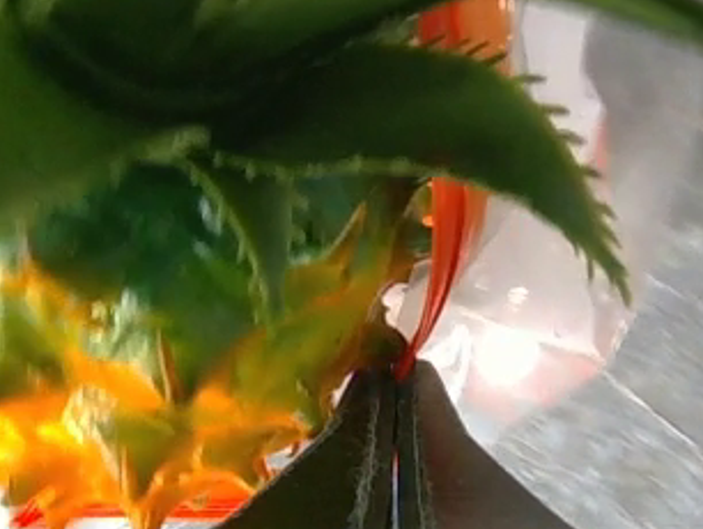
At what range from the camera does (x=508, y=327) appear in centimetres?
32.0

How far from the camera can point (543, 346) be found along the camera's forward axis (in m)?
0.32

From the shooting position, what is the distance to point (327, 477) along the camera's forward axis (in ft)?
0.31

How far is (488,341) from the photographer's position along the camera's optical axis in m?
0.33

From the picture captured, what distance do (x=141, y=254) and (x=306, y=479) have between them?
3.1 cm

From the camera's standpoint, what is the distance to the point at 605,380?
31.4cm

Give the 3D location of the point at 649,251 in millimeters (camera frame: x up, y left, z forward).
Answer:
(4, -101, 298)

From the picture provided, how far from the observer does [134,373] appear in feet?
0.34

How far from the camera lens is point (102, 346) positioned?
0.10m

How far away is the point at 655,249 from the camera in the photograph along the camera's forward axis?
29.6cm

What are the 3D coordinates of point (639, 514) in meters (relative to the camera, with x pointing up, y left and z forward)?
(-0.089, -0.103, 0.314)

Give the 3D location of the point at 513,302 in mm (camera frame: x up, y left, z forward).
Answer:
(-13, -57, 312)

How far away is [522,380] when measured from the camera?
332 millimetres
